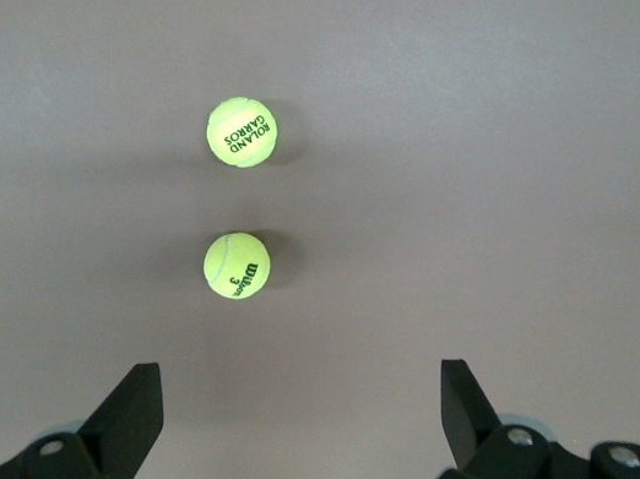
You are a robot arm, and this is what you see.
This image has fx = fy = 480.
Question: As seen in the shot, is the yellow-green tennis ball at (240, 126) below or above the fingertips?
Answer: above

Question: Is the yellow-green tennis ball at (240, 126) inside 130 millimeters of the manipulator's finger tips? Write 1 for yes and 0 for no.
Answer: 0

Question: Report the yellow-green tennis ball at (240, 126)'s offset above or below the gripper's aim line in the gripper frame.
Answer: up by 92 millimeters

